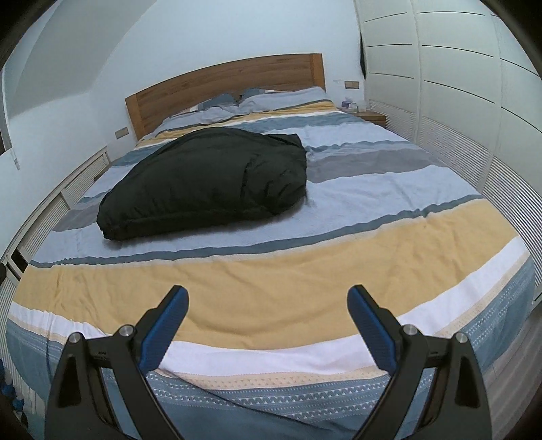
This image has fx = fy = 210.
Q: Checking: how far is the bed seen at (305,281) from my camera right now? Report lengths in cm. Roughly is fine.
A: 30 centimeters
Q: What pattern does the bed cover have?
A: It has wide stripes in yellow, white and blue-grey.
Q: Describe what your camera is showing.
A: A bed with a wooden headboard and a striped cover fills most of the view, with a dark, puffy folded item lying on it and my two black gripper fingers in front.
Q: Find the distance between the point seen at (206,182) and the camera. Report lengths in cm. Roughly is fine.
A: 38 centimeters
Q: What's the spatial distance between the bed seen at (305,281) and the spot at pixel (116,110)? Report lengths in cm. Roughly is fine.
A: 224 centimeters
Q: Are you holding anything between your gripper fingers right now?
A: No, my gripper fingers are open with nothing between them.
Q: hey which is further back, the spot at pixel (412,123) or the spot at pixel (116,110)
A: the spot at pixel (116,110)
